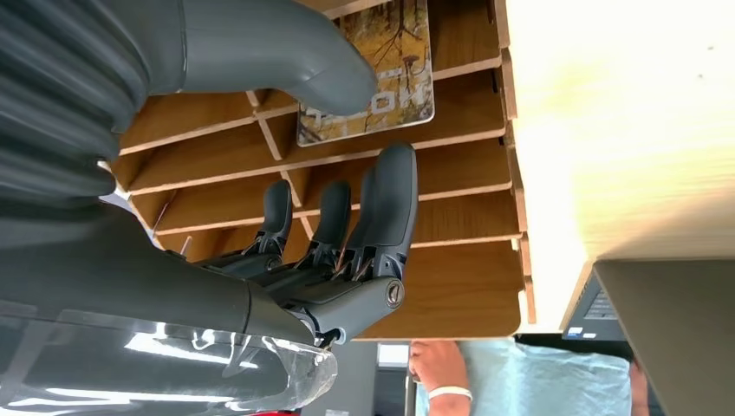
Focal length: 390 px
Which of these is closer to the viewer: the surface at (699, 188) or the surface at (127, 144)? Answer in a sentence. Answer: Of the surface at (699, 188) and the surface at (127, 144), the shallower in depth is the surface at (127, 144).
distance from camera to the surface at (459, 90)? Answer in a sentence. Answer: From the lens, the surface at (459, 90) is about 16.2 cm away.
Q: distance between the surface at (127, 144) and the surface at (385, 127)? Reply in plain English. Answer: Straight-line distance, the surface at (127, 144) to the surface at (385, 127): 13.5 cm.
